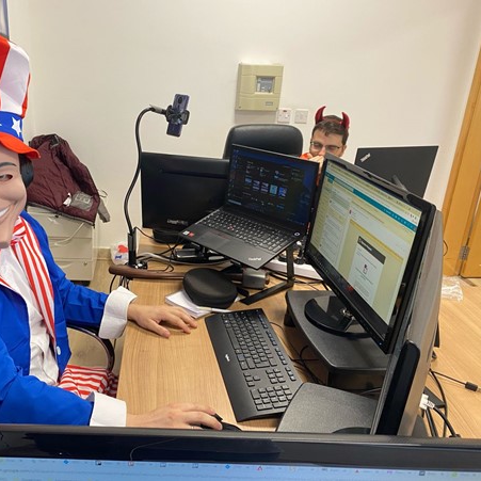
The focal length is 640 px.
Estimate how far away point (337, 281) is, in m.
1.561
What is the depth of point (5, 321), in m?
1.402
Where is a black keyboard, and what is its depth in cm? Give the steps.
Pixel: (252, 364)
Endpoints: (229, 313), (274, 414)
Size in pixels = sqrt((274 - 229)^2 + (414 - 313)^2) = 111 px
Actual size: about 25.7 cm
Depth = focal length * actual size / size in pixels = 640 * 25.7 / 111 = 148.2 cm
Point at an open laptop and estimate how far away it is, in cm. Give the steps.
Pixel: (259, 207)
Endpoints: (217, 252), (303, 160)
Size in pixels = sqrt((303 - 217)^2 + (252 - 160)^2) = 126 px
Actual size: about 37.0 cm
Depth = focal length * actual size / size in pixels = 640 * 37.0 / 126 = 187.9 cm
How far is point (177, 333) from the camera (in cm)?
164.3
